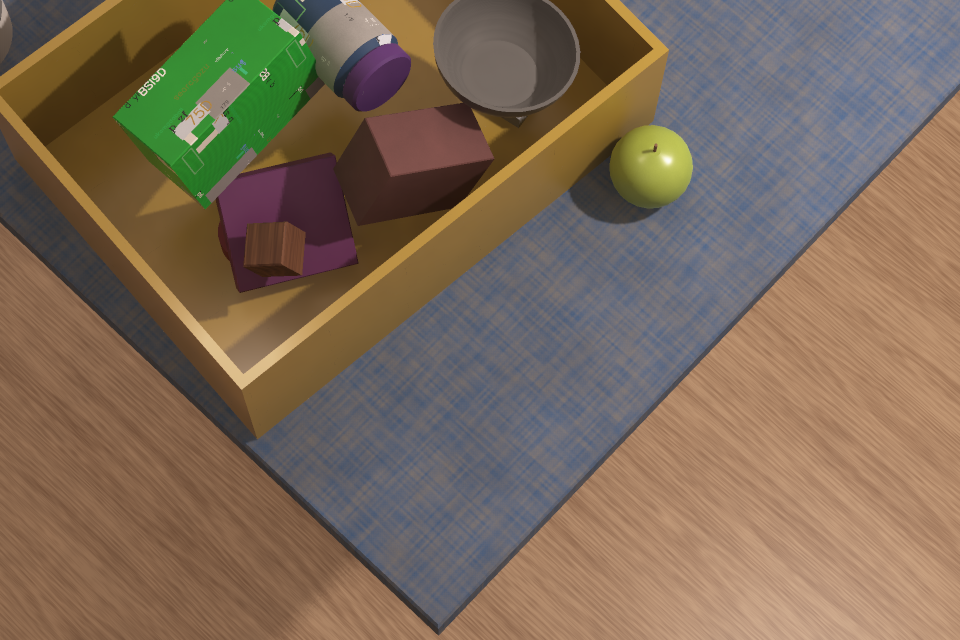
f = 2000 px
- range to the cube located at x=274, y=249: 144 cm
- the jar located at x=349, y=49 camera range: 143 cm
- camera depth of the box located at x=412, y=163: 143 cm
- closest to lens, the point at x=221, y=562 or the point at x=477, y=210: the point at x=477, y=210
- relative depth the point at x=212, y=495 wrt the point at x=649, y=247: 88 cm
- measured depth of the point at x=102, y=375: 247 cm
